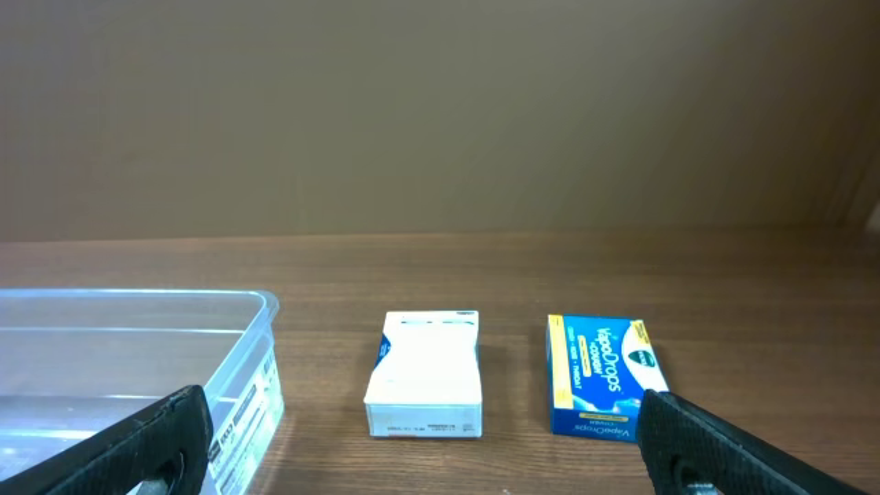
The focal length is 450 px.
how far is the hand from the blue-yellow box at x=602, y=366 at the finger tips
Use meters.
Looks like 0.274 meters.
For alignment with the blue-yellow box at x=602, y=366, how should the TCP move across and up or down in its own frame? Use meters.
Go 0.124 meters right and 0.149 meters down.
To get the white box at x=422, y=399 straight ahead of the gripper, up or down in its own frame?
The gripper should go down.
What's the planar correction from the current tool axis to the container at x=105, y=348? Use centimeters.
It's 26.1 centimeters left and 14.6 centimeters down in the gripper's frame.
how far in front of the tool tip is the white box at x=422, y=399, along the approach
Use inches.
That'd be 6.2 inches.
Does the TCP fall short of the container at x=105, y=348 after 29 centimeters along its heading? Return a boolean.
False
